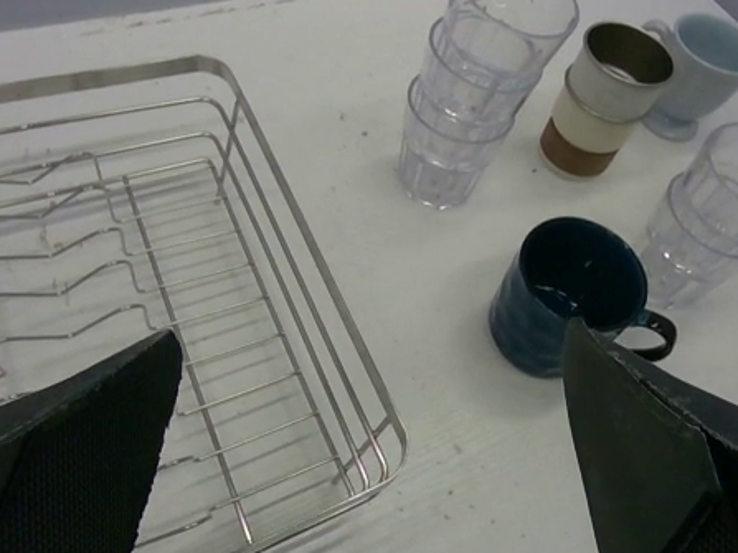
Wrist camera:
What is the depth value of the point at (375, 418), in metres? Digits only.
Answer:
0.431
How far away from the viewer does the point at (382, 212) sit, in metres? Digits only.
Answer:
0.525
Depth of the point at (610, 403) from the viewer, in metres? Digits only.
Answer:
0.112
